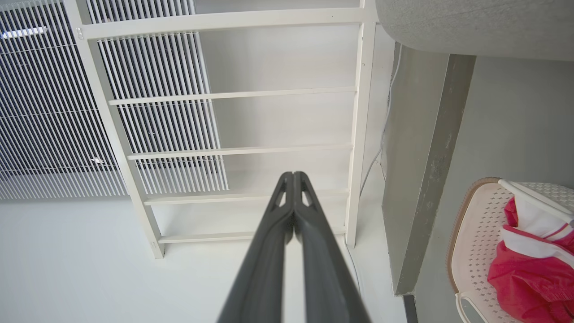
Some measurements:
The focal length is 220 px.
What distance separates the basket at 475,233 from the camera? 44.6 centimetres.
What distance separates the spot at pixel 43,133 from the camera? 92.8 centimetres.
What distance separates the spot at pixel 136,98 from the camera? 73.9 centimetres.
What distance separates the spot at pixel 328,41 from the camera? 86.5 centimetres.
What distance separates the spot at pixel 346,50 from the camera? 87.7 centimetres.
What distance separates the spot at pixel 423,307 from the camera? 81.5 centimetres.
